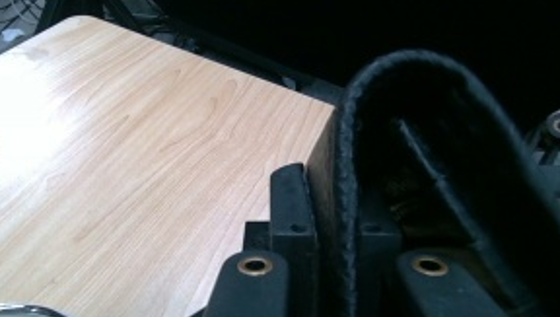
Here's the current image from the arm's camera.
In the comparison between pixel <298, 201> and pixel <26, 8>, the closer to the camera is pixel <298, 201>.
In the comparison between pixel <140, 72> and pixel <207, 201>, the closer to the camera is pixel <207, 201>.
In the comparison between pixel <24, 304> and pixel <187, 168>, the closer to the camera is pixel <24, 304>.
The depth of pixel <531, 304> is nine centimetres.
